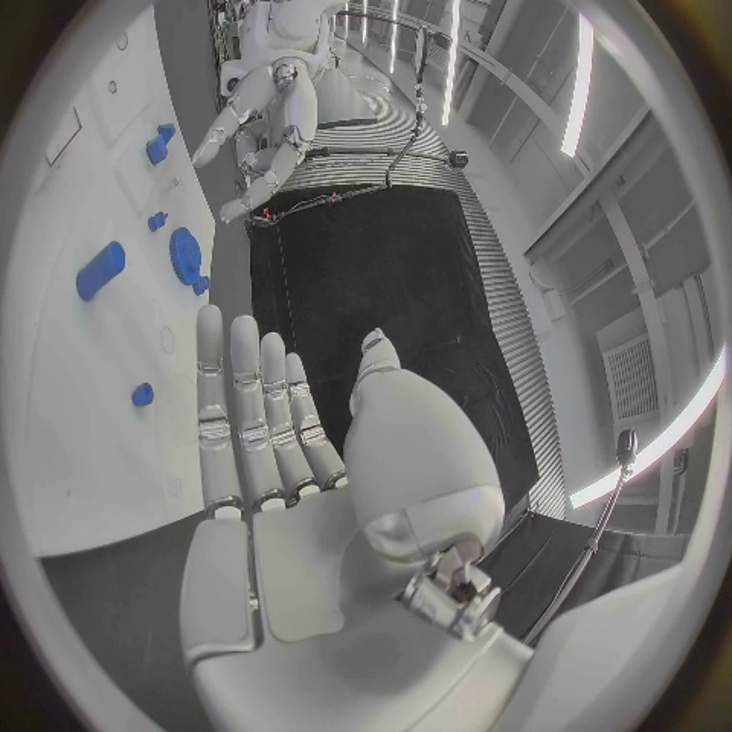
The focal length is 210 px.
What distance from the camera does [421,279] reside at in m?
1.119

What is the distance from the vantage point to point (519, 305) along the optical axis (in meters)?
1.347

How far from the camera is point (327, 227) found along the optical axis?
3.447 ft

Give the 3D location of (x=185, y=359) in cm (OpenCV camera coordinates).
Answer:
(-21.0, -0.6, 19.7)

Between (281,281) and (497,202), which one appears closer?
(281,281)

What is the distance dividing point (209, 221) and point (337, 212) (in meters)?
0.936

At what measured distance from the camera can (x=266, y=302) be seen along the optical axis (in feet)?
3.140

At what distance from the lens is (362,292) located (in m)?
1.045

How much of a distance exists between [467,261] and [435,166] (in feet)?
2.694

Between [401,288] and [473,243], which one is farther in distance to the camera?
[473,243]

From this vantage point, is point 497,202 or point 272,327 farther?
point 497,202

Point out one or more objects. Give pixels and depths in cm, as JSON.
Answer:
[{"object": "gear", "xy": [186, 252], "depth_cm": 19.0}]

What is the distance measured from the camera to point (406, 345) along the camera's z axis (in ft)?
3.424

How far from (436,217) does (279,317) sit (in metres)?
1.135

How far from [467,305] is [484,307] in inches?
6.42

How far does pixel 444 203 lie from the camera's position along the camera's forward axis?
4.068ft

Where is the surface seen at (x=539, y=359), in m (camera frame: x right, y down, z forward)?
(1.461, -0.043, 1.300)

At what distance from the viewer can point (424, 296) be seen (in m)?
1.107
